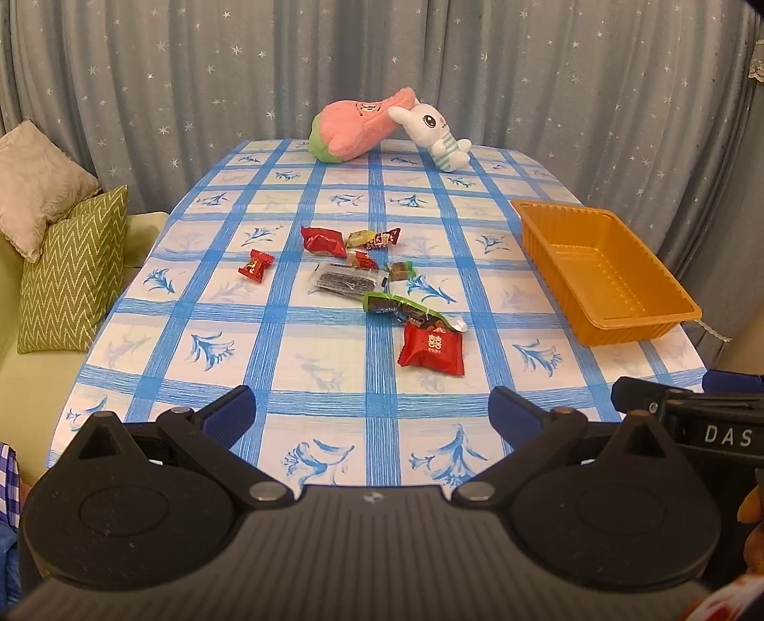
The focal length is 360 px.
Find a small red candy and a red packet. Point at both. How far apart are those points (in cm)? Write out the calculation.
Small red candy: at (316, 240), depth ≈ 44.3 cm
Red packet: at (433, 350), depth ≈ 32.3 cm
Gap in the image plane ≈ 17.6 cm
Depth gap = 44.3 − 32.3 = 12.0 cm
Straight-line distance = √(gap in the image plane² + depth gap²) = √(17.6² + 12.0²) = 21.3 cm
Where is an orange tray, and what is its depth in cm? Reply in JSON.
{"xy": [614, 292], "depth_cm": 43.4}
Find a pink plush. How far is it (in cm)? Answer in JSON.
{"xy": [346, 128], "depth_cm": 62.9}
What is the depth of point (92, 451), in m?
0.064
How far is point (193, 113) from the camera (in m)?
0.809
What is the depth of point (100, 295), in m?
0.710
